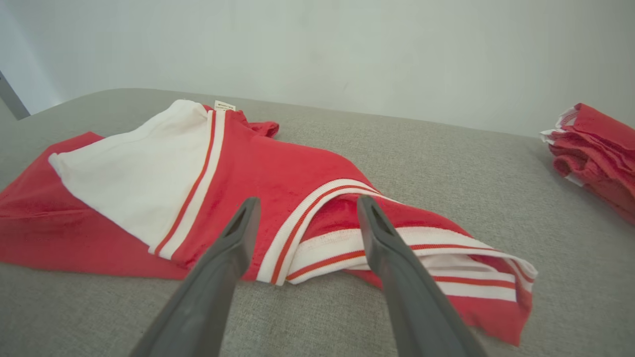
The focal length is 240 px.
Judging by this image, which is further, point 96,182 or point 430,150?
point 430,150

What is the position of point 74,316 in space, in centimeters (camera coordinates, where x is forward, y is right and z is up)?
(14.6, -15.7, -7.8)

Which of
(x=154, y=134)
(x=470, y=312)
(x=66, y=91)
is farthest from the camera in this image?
(x=66, y=91)

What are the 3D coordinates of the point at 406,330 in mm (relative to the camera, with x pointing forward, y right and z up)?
(62, 24, -36)

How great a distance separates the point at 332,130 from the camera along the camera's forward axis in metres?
0.319

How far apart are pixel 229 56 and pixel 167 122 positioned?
1.473 ft

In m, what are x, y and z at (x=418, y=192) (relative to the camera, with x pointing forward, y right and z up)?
(0.221, 0.094, 0.004)

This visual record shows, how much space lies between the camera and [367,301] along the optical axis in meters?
0.149

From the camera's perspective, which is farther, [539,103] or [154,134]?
[539,103]

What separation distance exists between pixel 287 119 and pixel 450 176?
229mm

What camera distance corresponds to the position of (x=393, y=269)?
2.92 inches

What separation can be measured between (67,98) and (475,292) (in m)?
1.343

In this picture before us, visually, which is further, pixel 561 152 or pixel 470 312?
pixel 561 152

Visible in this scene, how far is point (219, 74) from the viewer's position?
619 millimetres

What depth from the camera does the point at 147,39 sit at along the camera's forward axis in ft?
2.034

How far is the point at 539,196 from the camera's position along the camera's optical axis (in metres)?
0.223

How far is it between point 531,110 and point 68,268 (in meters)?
0.705

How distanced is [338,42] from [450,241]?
495 mm

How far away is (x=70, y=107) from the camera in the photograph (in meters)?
0.428

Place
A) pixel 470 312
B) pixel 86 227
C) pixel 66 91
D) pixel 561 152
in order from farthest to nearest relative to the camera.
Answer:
pixel 66 91 > pixel 561 152 > pixel 86 227 > pixel 470 312

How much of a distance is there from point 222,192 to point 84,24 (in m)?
0.916

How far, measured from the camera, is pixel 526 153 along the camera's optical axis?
0.954 feet

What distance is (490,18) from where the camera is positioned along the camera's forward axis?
397 millimetres
